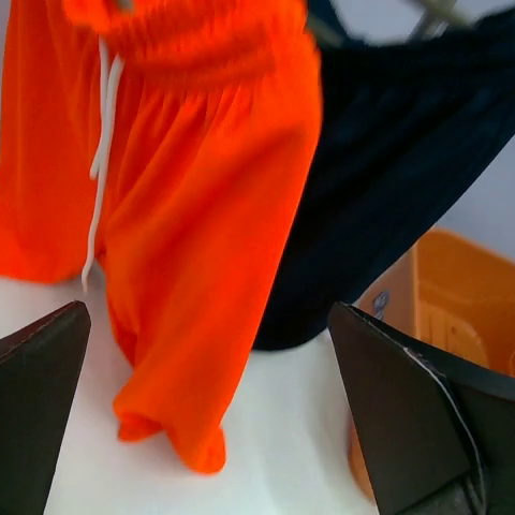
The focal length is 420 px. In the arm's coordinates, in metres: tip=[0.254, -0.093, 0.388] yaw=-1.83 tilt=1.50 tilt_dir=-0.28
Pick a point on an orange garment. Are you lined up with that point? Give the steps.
Orange garment: pixel (218, 120)
Going straight down, the gripper lands at: (101, 480)
Gap right in the image ≈ -0.001 m
Gap up in the image ≈ 0.098 m
Image right, in the arm's axes = (cos(yaw), sin(yaw)) = (cos(-1.83), sin(-1.83)) = (-0.256, -0.967)
Image up, in the arm's axes = (-sin(yaw), cos(yaw)) = (0.967, -0.256)
Move = gap right * image right + gap up * image up = -0.001 * (-0.256, -0.967) + 0.098 * (0.967, -0.256) = (0.095, -0.024) m
Goal = tip + move = (0.254, -0.093) + (0.095, -0.024) = (0.349, -0.117) m
Length of the move = sqrt(0.095^2 + (-0.024)^2) = 0.098 m
Lined up (within 0.02 m)? 0.098 >= 0.02, so no
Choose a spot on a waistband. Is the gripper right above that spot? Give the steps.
Waistband: pixel (489, 53)
Going straight down, the gripper lands at: (101, 480)
Gap right in the image ≈ 0.165 m
Gap up in the image ≈ 0.189 m
Image right, in the arm's axes = (cos(yaw), sin(yaw)) = (cos(-1.83), sin(-1.83)) = (-0.256, -0.967)
Image up, in the arm's axes = (-sin(yaw), cos(yaw)) = (0.967, -0.256)
Move = gap right * image right + gap up * image up = 0.165 * (-0.256, -0.967) + 0.189 * (0.967, -0.256) = (0.141, -0.208) m
Goal = tip + move = (0.254, -0.093) + (0.141, -0.208) = (0.395, -0.301) m
Length of the move = sqrt(0.141^2 + (-0.208)^2) = 0.251 m
Lined up (within 0.02 m)? 0.251 >= 0.02, so no
